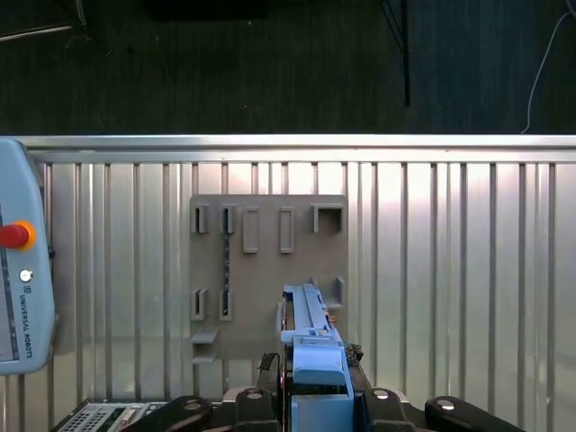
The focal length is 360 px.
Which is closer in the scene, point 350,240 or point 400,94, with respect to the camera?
point 350,240

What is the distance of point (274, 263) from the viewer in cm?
46.3

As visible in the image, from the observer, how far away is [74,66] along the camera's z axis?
50.93 inches

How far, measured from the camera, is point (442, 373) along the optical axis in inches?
18.73

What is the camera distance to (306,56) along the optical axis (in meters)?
1.282

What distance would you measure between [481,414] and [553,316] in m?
0.487

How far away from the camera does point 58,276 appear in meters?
0.474

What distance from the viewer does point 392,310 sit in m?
0.474

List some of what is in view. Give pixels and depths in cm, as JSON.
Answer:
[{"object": "teach pendant", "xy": [19, 271], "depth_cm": 43.4}, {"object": "grey holder fixture", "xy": [261, 271], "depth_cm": 46.4}]

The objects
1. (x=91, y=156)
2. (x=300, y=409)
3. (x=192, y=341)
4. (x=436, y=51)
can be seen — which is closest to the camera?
(x=300, y=409)

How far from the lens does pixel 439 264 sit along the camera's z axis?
0.473m

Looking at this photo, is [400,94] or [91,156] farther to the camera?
[400,94]

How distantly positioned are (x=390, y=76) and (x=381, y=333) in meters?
1.074

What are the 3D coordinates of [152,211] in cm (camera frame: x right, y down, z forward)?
(-18.0, -1.1, 47.2)

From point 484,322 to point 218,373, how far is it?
1.193 feet

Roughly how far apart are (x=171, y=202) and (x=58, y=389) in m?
0.298

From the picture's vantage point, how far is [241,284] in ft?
1.525

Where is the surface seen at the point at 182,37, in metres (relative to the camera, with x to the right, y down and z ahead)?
(-0.386, -0.665, 1.286)
